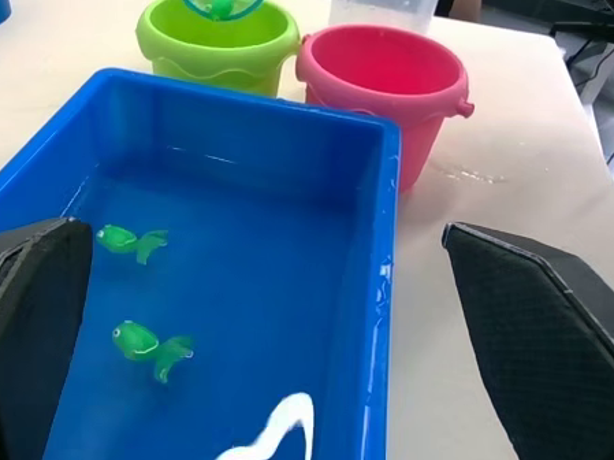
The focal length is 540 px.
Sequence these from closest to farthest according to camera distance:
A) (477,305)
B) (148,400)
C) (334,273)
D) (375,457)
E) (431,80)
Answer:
1. (477,305)
2. (375,457)
3. (148,400)
4. (334,273)
5. (431,80)

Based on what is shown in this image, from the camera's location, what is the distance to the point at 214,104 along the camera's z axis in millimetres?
316

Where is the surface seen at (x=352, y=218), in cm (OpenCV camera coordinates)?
(2.6, -0.7, 33.7)

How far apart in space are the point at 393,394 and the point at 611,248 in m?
0.219

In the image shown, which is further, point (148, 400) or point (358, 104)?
point (358, 104)

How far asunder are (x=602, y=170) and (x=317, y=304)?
300mm

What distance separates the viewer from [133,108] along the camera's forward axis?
321mm

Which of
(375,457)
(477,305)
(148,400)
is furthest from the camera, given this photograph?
(148,400)

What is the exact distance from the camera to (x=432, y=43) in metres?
0.383

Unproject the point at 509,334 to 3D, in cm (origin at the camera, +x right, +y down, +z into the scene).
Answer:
(3.0, 1.5, 8.3)

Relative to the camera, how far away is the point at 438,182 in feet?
1.343

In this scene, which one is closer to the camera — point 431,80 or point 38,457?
point 38,457

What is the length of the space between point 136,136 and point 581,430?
310 millimetres

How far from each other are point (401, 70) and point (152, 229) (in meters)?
0.214

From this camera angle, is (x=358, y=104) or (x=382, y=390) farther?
(x=358, y=104)

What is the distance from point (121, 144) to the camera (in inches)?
13.07

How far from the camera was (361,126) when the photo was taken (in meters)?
0.311

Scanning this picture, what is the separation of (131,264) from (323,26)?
15.66 inches

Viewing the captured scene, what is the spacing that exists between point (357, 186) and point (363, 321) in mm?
139

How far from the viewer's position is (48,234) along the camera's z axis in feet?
0.248

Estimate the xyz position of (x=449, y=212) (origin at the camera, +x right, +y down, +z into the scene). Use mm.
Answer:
(97, -12, 384)

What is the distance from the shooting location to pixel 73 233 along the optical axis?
8.4 centimetres

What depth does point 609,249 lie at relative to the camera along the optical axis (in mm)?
379
